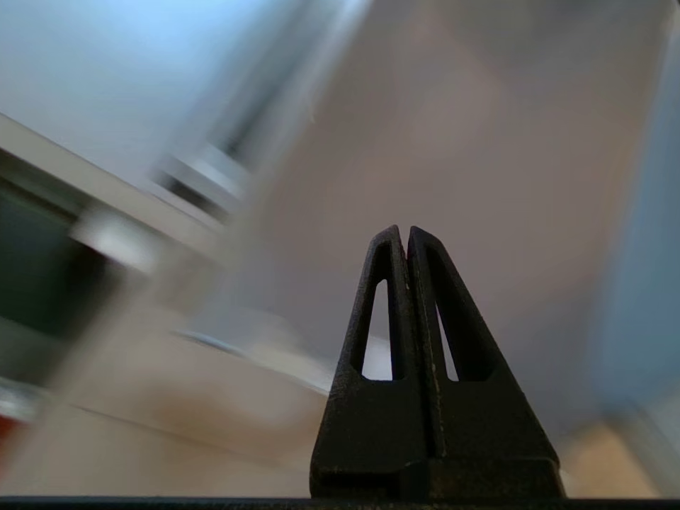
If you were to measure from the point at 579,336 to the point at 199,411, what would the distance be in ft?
2.56

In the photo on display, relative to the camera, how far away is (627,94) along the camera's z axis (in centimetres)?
62.0

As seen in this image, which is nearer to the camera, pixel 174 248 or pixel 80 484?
pixel 174 248

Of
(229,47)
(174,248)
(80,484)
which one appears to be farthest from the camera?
(80,484)

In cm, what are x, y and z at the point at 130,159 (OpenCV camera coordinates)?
(-25.3, -11.6, 57.1)

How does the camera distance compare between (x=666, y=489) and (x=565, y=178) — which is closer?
(x=565, y=178)

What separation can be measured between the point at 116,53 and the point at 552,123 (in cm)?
55.2

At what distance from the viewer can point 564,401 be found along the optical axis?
100.6 centimetres

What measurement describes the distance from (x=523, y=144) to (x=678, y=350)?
0.70 m

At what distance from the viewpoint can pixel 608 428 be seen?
1.11 meters

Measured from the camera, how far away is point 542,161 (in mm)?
663

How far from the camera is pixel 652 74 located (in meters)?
0.61

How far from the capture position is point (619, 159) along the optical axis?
67.9 cm

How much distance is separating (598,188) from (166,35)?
640 mm

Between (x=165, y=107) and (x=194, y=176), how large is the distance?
10.7 centimetres

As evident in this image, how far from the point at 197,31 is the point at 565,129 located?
49.7cm

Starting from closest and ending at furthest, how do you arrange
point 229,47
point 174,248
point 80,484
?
point 229,47 → point 174,248 → point 80,484

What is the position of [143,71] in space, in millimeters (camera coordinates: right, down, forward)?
(-217, -203, 520)

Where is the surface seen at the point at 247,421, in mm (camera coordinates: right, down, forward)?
(-198, 357, 996)

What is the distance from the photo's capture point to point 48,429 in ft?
2.98

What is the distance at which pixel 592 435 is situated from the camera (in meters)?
1.11

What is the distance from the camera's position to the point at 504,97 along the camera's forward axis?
601 mm

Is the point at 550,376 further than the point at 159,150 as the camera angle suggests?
Yes
